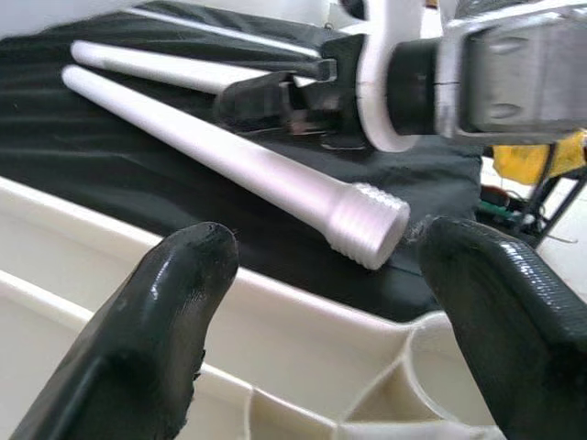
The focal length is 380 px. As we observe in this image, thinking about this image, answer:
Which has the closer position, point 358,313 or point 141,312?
point 141,312

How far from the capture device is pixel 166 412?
6.4 centimetres

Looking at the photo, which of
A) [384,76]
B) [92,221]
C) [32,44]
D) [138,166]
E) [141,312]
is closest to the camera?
[141,312]

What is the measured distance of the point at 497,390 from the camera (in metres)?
0.070

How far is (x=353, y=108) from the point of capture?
0.181m

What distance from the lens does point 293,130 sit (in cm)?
20.5

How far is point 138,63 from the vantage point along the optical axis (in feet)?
1.419

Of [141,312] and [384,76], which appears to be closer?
[141,312]

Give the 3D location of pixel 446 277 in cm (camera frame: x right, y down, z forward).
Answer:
(3.3, 1.3, 8.4)

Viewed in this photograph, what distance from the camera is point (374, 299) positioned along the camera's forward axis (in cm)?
22.8

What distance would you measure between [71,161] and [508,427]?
37.5 cm

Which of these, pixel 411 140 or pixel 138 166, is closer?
pixel 411 140

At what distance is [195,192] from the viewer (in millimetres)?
307

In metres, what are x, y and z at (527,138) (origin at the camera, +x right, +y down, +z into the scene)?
(0.088, -0.031, 0.143)

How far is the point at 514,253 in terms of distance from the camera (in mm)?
70

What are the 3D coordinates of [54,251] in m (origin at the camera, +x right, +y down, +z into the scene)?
(-0.152, 0.020, 0.231)

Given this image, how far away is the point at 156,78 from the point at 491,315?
44.7 centimetres

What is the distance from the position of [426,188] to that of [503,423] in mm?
287

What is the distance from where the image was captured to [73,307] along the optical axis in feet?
0.662

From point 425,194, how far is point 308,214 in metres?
0.139

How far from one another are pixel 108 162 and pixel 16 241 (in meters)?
0.121

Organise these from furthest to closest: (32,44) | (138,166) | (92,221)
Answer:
(32,44), (138,166), (92,221)

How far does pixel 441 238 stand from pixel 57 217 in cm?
25.3
